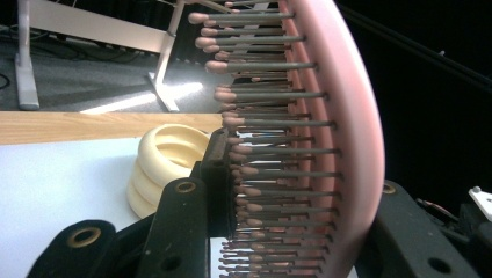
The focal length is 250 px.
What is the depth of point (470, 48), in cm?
91.1
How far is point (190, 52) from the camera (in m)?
2.328
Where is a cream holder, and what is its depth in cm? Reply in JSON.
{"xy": [173, 144], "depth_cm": 33.0}
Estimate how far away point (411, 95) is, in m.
1.050
